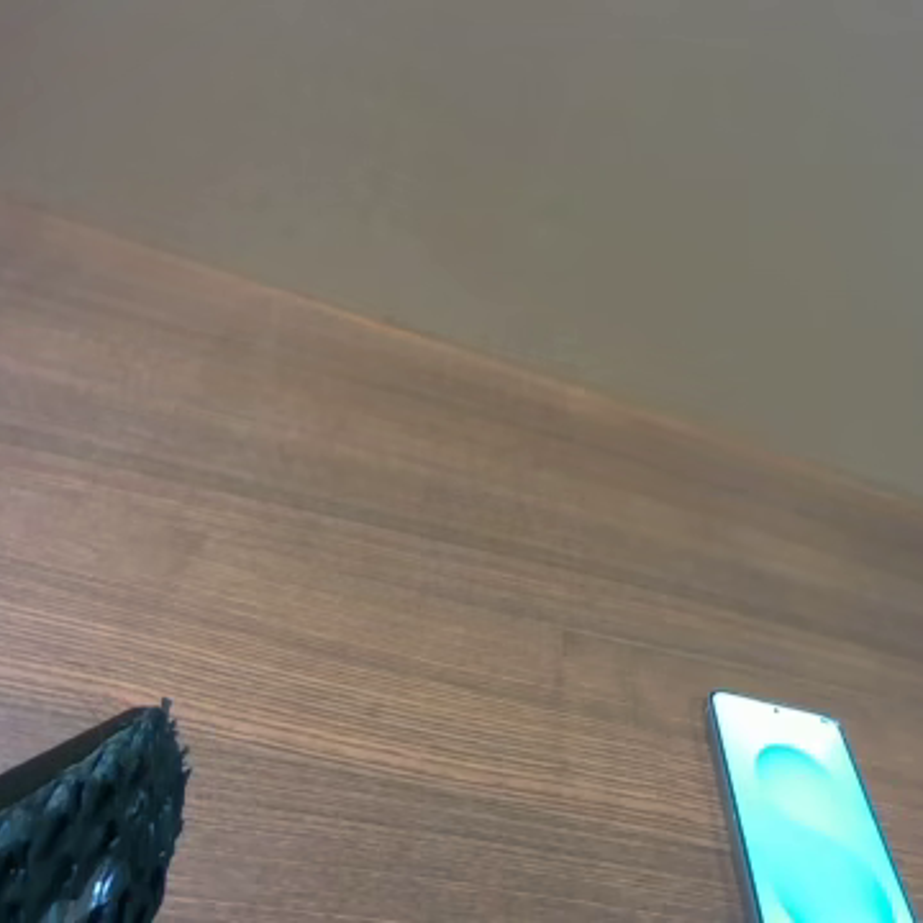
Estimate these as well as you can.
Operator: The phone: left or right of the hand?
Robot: That's right.
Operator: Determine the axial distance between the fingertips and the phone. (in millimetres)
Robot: That'd be 146 millimeters.
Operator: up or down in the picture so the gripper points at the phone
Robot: In the picture, down.
